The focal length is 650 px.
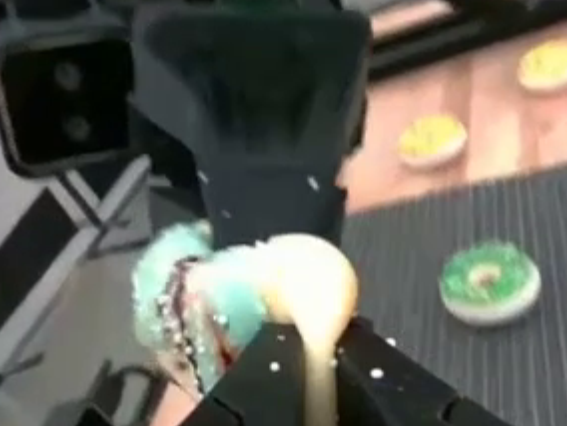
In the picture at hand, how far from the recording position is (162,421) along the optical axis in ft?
1.268

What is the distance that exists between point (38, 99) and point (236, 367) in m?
0.141

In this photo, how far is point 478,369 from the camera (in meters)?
0.312

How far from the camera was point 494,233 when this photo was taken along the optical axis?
384 mm

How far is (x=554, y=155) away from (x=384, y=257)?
125 mm

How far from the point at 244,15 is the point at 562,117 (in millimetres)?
353

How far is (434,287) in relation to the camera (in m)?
0.370

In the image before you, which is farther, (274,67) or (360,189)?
(360,189)

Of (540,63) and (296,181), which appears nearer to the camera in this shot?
(296,181)

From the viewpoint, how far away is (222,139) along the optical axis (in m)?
0.145

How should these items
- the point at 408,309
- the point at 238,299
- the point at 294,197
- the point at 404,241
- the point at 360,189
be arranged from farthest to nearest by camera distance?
the point at 360,189 → the point at 404,241 → the point at 408,309 → the point at 294,197 → the point at 238,299

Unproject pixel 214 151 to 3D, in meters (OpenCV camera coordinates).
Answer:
(-0.015, -0.014, 0.143)

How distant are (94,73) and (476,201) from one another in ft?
0.933

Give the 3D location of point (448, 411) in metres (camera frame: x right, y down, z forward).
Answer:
(0.018, 0.022, 0.071)

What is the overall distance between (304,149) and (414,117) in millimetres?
413

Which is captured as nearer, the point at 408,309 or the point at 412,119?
the point at 408,309

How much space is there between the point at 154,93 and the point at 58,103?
0.180 feet

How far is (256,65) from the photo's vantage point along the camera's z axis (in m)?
0.156

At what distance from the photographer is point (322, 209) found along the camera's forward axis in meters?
0.140

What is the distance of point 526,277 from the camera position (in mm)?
327

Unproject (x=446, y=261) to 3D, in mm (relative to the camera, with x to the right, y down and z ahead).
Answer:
(94, 28, 383)

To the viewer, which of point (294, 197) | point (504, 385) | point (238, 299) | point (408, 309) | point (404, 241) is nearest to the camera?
point (238, 299)

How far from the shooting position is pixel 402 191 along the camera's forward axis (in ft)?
1.521
